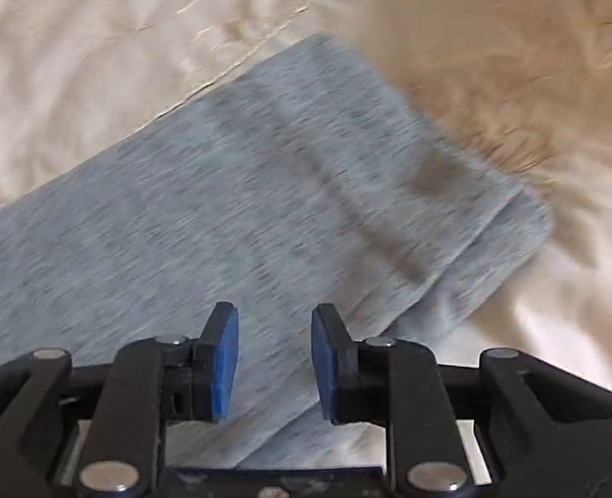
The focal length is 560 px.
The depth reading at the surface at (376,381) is 99 mm.
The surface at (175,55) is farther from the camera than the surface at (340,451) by 118 mm.
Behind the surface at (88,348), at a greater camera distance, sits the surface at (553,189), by 29 mm.
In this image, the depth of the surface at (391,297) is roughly 181 mm.
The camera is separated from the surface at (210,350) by 103 mm.
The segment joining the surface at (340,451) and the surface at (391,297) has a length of 53 mm.
